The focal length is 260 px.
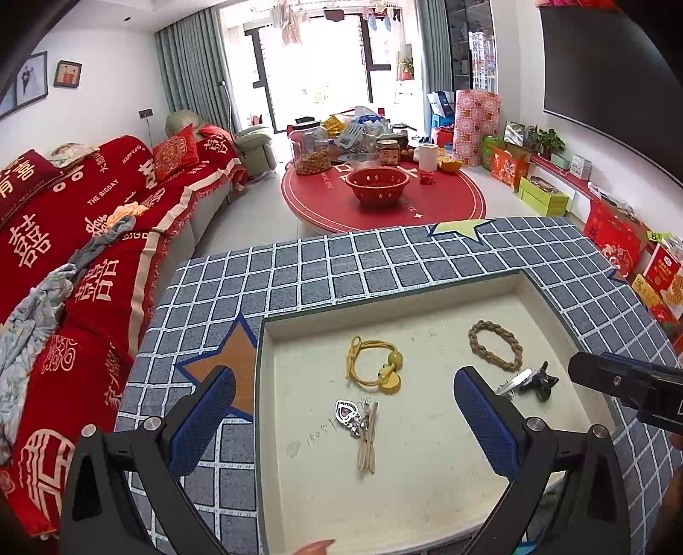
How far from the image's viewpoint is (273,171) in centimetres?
246.4

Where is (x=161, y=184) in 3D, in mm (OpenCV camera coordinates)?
(-1297, -761, 1417)

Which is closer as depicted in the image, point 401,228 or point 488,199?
point 401,228

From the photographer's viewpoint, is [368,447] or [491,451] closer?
[491,451]

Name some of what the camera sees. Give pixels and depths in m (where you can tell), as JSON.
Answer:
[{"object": "red colander", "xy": [377, 183]}, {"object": "red sofa", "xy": [135, 260], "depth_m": 0.741}, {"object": "brown braided bracelet", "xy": [495, 343]}, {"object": "cream tray", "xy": [384, 299], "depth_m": 0.249}, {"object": "bead", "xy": [395, 359], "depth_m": 0.220}]

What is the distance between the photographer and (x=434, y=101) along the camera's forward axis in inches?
89.14

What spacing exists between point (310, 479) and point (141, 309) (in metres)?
0.89

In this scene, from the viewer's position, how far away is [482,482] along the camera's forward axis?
0.14m

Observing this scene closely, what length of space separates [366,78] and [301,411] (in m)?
4.84

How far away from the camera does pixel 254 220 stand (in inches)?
66.59

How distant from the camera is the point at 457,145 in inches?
79.81

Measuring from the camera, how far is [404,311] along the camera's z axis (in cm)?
25.9

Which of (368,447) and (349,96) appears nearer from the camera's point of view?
(368,447)

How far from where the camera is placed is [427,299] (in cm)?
25.5

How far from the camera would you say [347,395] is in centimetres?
21.2

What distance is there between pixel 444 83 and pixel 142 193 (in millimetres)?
3309

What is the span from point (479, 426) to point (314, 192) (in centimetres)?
85.9

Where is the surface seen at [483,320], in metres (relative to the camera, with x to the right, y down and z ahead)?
(0.141, 0.029, 0.242)
